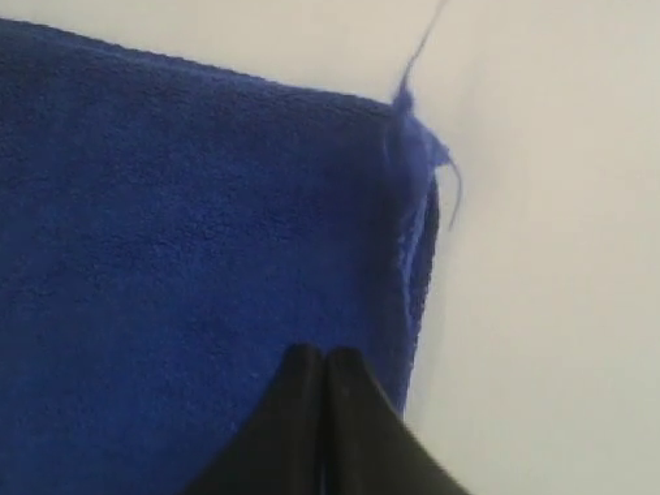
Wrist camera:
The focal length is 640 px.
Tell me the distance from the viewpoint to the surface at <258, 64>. It's roughly 0.174 metres from the lens.
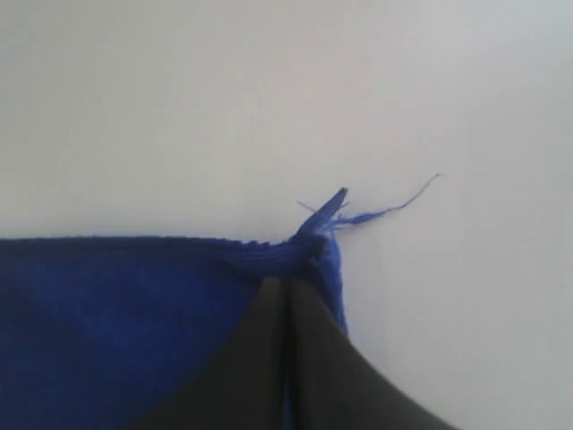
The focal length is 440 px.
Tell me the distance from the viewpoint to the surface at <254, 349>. It's roughly 0.081 metres from the lens.
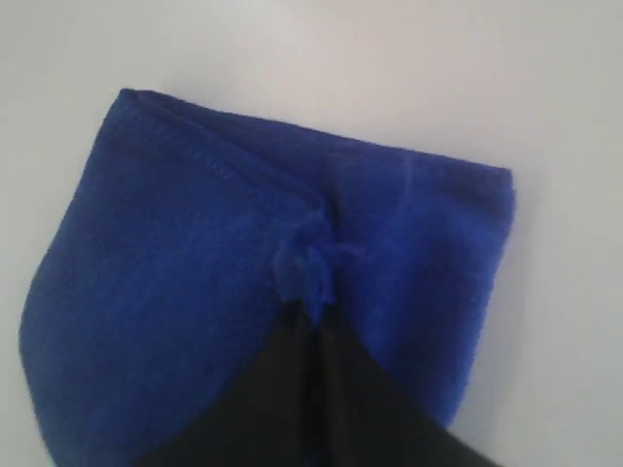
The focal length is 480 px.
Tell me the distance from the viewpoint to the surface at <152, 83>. It's roughly 0.223 metres from the lens.
